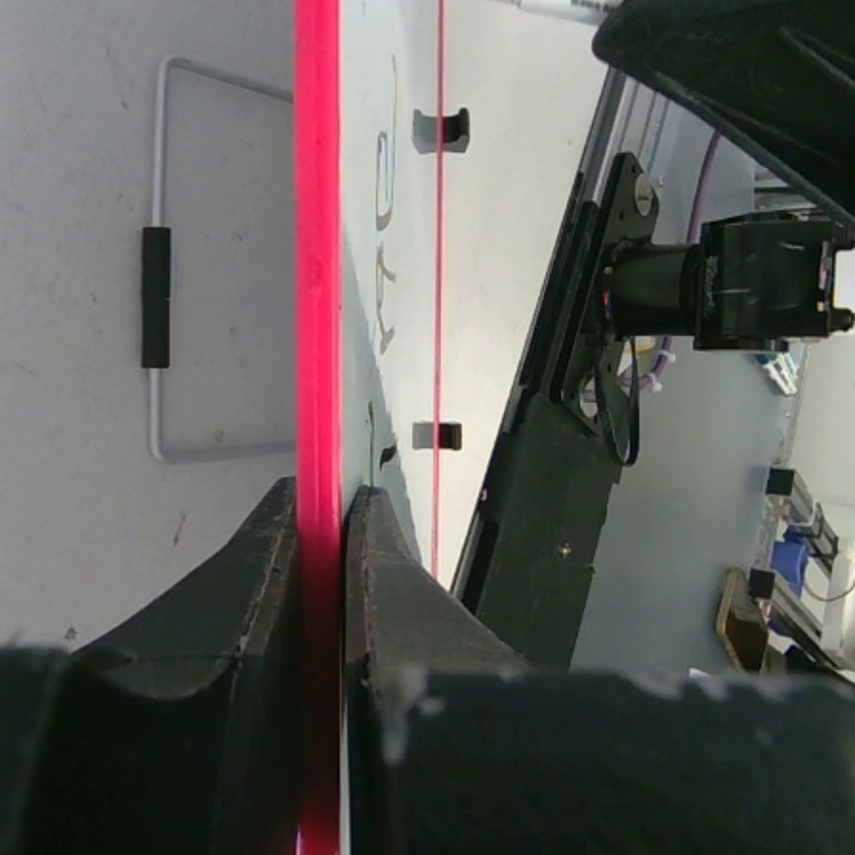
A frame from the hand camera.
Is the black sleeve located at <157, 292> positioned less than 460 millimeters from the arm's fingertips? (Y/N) Y
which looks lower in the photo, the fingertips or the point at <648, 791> the point at <648, 791>
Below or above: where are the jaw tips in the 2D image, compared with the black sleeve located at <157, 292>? below
